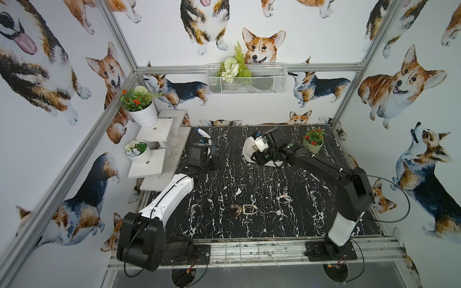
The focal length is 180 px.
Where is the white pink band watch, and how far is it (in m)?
(282, 199), 0.910 m
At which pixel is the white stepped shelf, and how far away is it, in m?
(156, 174), 0.827 m
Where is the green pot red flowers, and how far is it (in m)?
(313, 140), 1.009 m
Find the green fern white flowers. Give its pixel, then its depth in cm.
(232, 68), 80.9 cm
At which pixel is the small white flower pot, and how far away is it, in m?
(138, 151), 0.809 m
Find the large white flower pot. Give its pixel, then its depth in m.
(139, 102), 0.821 m
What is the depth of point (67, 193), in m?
0.526
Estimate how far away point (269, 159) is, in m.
0.769
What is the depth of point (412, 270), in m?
0.717
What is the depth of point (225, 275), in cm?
73.8
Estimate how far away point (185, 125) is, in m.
1.271
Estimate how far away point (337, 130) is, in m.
1.264
